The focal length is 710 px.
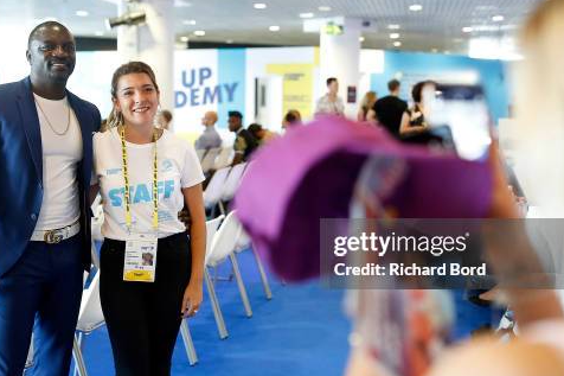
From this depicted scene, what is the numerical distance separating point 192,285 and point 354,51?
13003mm

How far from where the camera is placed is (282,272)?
50cm

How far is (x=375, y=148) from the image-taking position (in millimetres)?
462

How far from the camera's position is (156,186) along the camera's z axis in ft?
8.45

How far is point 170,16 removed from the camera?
1110cm

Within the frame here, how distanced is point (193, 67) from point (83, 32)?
5.39 meters

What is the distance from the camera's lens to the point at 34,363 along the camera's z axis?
2.63m

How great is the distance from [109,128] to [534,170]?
7.60ft

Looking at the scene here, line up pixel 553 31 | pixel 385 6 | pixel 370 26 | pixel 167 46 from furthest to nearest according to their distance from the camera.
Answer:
pixel 370 26
pixel 385 6
pixel 167 46
pixel 553 31

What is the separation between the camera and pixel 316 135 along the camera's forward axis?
0.46 m

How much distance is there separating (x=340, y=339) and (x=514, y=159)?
4.08 m

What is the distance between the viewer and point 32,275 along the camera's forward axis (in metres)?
2.40

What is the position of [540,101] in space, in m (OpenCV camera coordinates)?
(0.18, -0.06, 0.51)

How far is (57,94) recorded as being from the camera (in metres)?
2.51

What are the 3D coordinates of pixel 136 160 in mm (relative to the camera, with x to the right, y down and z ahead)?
(-530, -99, 2566)

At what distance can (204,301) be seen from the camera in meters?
5.40

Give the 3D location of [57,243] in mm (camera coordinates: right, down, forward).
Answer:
(-783, 194, 2445)

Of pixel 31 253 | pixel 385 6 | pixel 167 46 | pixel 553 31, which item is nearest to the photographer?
pixel 553 31

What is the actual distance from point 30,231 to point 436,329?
207 cm

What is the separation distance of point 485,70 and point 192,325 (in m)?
4.35

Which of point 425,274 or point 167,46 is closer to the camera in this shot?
point 425,274

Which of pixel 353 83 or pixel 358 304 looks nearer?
pixel 358 304
